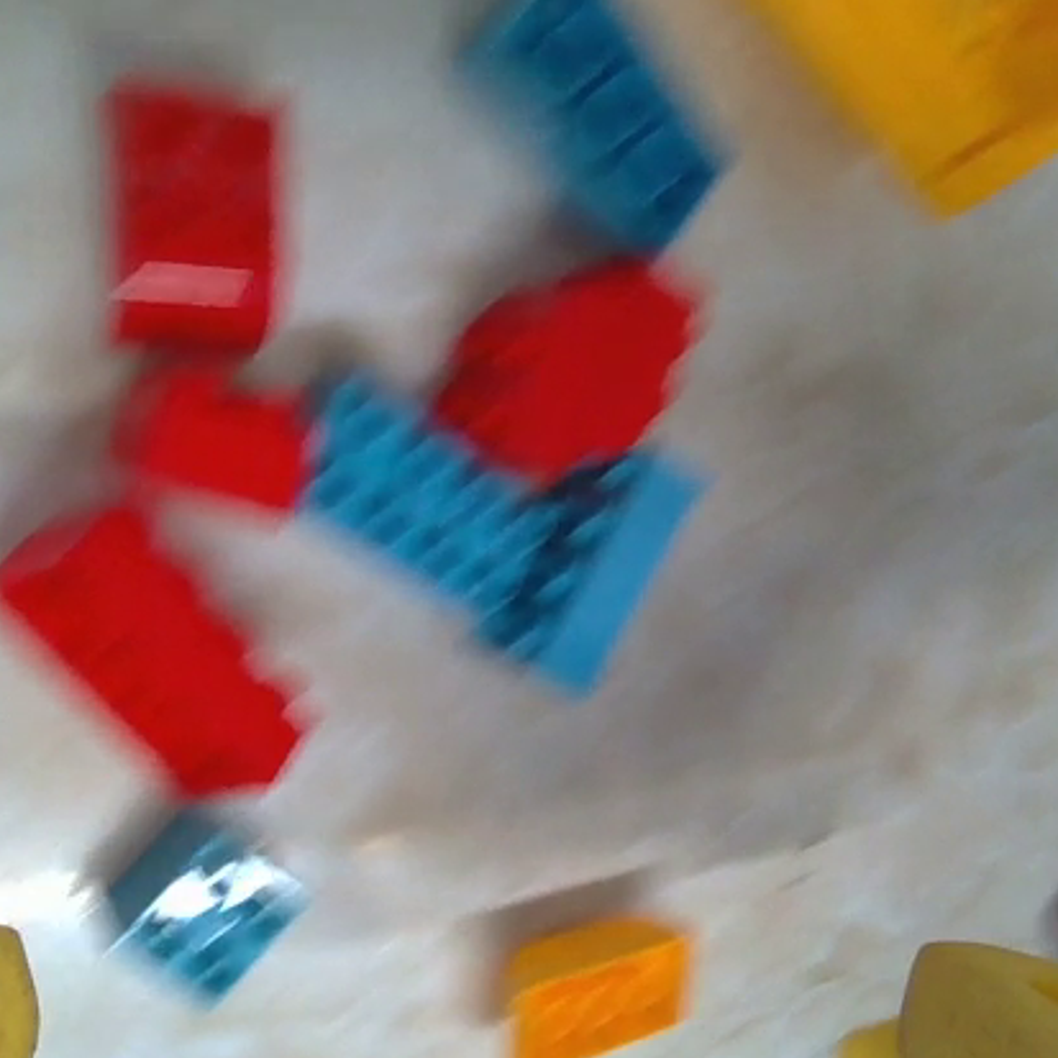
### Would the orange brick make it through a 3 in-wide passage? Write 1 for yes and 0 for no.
1

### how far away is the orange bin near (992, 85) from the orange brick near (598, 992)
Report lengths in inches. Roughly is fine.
Looks like 11 in.

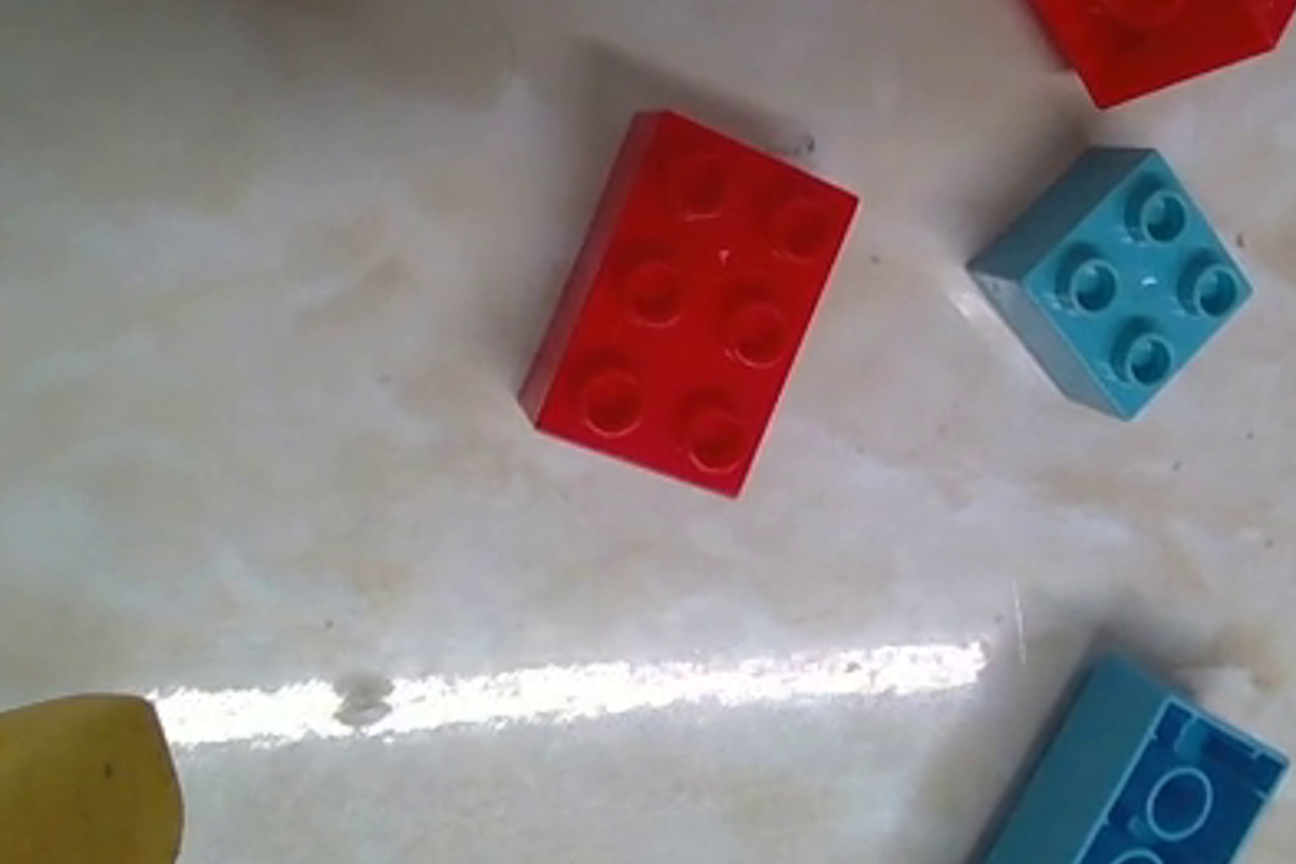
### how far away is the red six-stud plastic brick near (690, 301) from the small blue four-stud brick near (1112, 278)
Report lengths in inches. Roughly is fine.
Looks like 3 in.

